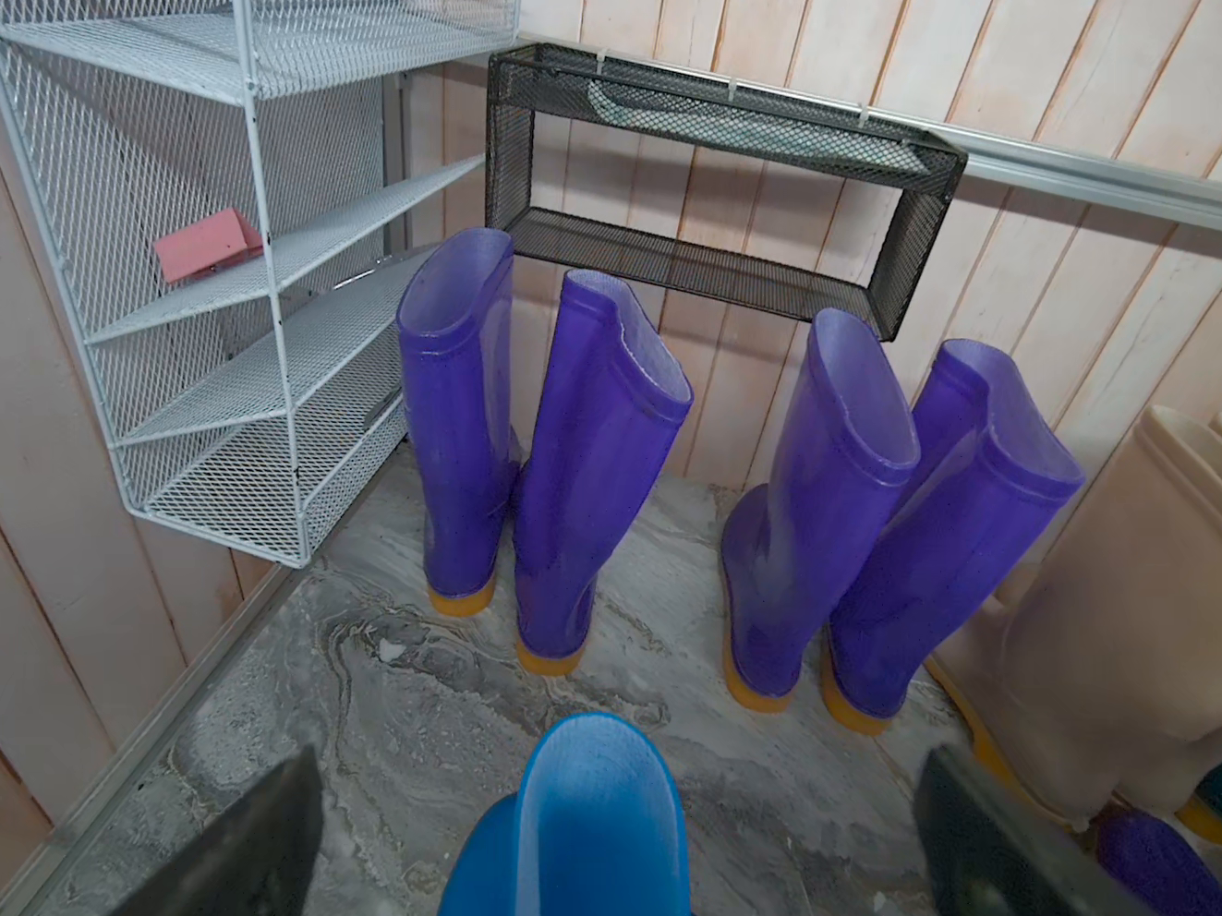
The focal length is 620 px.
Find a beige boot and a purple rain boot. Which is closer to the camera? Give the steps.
Beige boot: pixel (1192, 598), depth: about 34.3 cm
Purple rain boot: pixel (798, 536), depth: about 39.7 cm
Depths: 34.3 < 39.7
Closer to the camera: beige boot
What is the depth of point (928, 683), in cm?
54.3
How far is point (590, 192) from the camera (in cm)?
60.7
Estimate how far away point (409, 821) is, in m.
0.399
